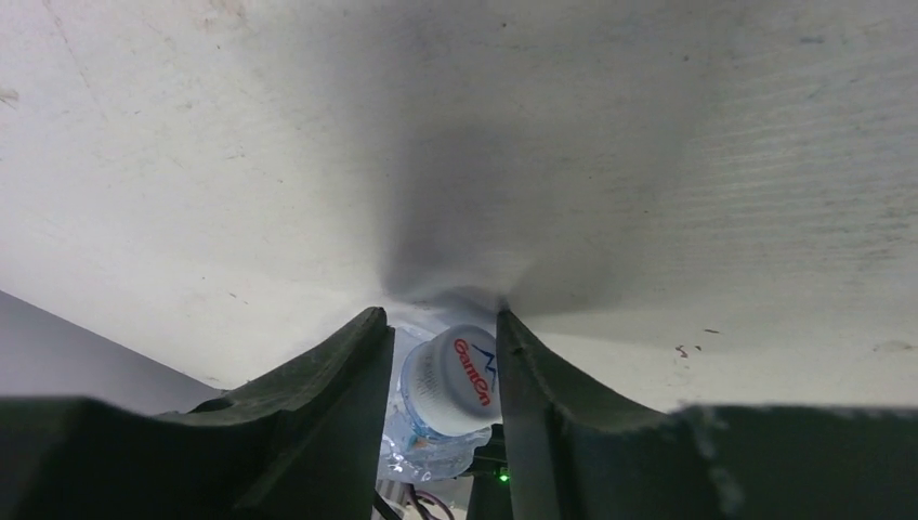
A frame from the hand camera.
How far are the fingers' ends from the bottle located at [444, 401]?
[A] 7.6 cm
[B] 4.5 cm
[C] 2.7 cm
C
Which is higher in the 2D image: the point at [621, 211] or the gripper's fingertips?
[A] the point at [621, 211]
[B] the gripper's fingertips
A
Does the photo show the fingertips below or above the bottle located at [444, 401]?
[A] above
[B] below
A
